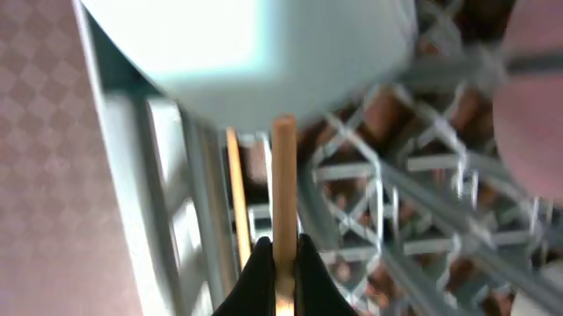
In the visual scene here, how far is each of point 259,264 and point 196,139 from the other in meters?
0.103

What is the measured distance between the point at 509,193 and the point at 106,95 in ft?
0.833

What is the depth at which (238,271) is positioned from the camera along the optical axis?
17.5 cm

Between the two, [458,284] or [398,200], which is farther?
[458,284]

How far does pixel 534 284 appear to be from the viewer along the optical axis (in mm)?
136

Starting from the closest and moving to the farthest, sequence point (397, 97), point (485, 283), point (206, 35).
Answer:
point (206, 35), point (397, 97), point (485, 283)

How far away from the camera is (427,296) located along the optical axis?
13.0 centimetres

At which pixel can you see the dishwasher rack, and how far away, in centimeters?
(133,158), 16.8 centimeters

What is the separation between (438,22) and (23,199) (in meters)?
0.267

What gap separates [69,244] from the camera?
0.602ft

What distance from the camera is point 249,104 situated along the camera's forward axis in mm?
157

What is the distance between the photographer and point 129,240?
18.4 cm

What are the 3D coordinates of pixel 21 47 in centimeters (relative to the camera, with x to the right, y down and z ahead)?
(-14.2, -6.0, 15.6)

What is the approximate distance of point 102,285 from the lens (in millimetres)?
191

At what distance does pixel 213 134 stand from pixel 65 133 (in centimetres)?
9.0

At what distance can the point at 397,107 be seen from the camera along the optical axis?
170mm

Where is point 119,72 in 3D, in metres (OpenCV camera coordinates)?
(-0.089, -0.047, 0.158)

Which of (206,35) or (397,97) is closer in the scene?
(206,35)
